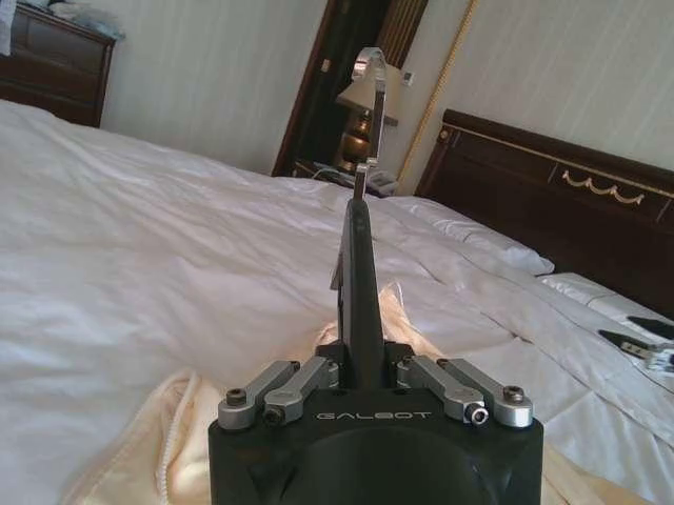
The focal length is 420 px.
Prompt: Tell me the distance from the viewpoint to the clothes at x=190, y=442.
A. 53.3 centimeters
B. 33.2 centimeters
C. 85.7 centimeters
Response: B. 33.2 centimeters

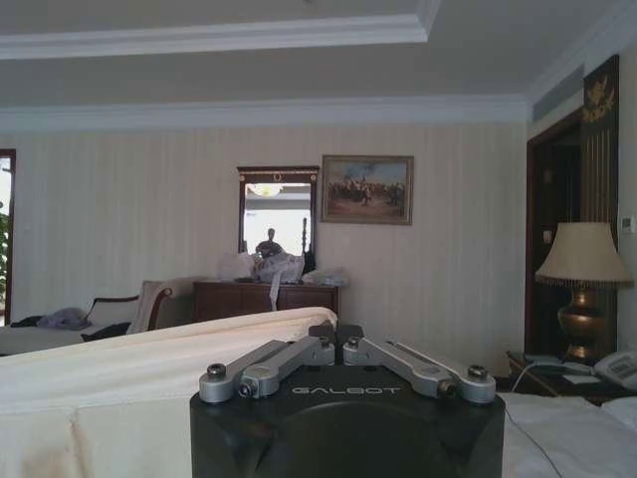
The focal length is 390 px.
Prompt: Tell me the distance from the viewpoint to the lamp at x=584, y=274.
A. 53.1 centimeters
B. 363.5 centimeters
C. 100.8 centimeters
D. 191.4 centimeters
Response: D. 191.4 centimeters

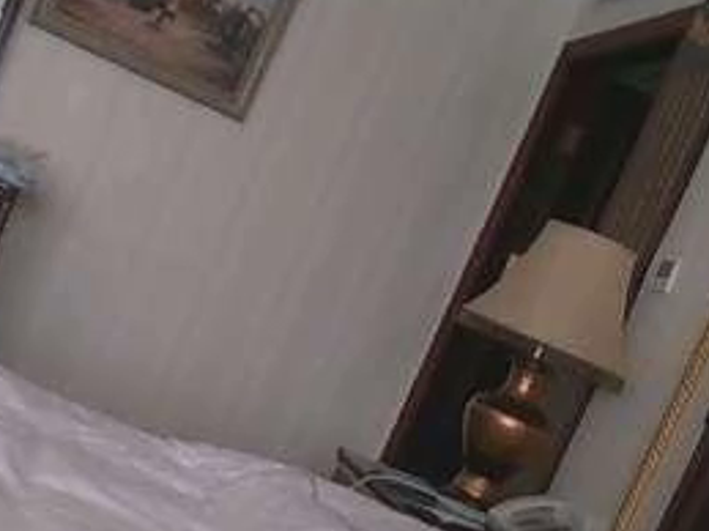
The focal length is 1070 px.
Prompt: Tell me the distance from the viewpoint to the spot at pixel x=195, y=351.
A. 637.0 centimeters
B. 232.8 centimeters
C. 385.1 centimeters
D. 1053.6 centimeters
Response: C. 385.1 centimeters

